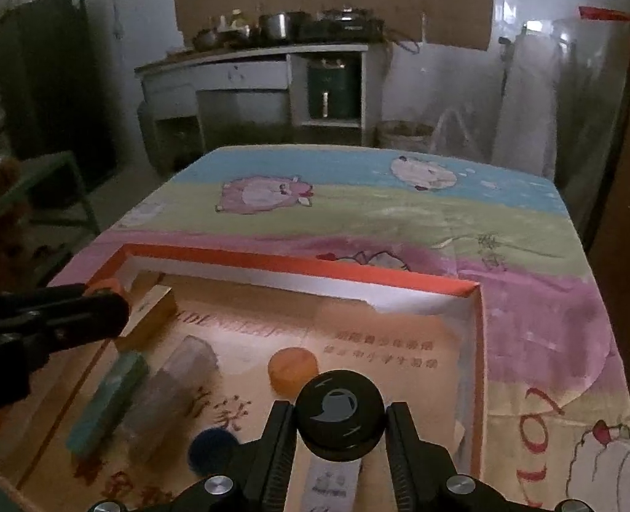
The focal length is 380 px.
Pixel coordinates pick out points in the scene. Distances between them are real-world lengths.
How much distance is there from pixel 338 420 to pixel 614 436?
0.195 metres

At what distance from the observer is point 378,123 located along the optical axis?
180.0 cm

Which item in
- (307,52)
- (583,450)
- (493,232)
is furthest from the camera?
(307,52)

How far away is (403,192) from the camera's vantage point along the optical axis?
1.398ft

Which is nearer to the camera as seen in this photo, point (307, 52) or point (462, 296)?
point (462, 296)

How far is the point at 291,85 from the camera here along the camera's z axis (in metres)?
1.561

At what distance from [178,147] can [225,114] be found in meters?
0.325

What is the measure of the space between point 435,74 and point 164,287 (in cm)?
187.3

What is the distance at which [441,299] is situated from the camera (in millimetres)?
248

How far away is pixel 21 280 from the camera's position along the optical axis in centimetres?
137.1

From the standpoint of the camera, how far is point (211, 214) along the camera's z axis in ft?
1.378

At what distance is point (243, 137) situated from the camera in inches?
78.60

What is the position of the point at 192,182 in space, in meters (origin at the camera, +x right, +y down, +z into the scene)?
(-0.171, -0.107, 0.510)

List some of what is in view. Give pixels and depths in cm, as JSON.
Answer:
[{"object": "black cap", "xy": [340, 415], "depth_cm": 11.2}, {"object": "green stool", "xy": [49, 166], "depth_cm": 123.4}, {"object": "teal bar", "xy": [109, 413], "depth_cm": 19.9}, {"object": "grey block", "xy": [175, 394], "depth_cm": 19.8}, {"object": "blue cap", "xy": [212, 449], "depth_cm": 17.3}]

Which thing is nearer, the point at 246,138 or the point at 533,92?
the point at 533,92

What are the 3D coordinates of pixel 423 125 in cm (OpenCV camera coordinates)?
(54.9, -70.0, 186.4)

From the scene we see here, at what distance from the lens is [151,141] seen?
2083mm

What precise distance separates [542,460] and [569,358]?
0.290 ft
